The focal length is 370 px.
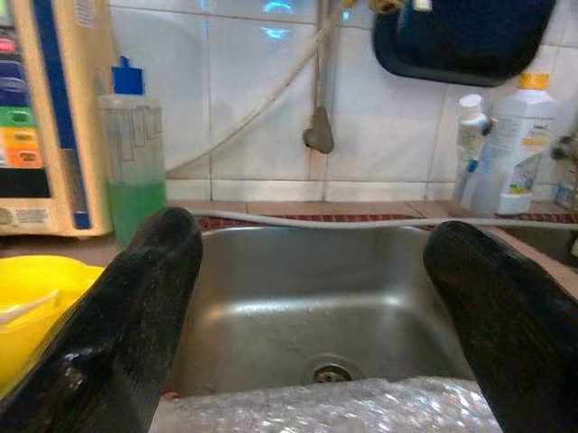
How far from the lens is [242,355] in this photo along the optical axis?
49.4 centimetres

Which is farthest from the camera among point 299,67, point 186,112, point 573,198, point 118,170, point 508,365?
point 573,198

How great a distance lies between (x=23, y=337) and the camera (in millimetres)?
210

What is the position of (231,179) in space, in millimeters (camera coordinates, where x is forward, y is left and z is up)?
(590, 95, 56)

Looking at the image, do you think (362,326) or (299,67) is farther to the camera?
(362,326)

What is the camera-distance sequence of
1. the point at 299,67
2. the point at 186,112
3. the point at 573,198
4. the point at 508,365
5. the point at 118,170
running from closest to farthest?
the point at 508,365
the point at 118,170
the point at 299,67
the point at 186,112
the point at 573,198

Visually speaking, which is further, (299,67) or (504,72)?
(504,72)

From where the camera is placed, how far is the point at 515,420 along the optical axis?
6.8 cm

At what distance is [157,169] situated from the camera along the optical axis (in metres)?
0.394

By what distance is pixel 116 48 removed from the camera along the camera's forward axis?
0.500 m

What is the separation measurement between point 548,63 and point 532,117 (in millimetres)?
138

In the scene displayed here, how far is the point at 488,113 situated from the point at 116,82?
1.899 ft

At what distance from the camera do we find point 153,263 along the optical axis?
71 millimetres

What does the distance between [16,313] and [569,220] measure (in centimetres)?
76.2

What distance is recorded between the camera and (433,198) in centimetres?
66.4

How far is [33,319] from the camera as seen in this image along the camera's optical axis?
0.708ft

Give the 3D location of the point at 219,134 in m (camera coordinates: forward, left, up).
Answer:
(0.563, 0.109, 0.122)

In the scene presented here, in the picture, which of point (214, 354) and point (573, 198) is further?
point (573, 198)

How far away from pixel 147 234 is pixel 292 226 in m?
0.460

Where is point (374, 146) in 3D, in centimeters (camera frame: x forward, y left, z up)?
(61.3, -14.2, 11.3)

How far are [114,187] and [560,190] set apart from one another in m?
0.766

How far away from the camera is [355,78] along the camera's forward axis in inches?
22.39

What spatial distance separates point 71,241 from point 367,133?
0.455 m
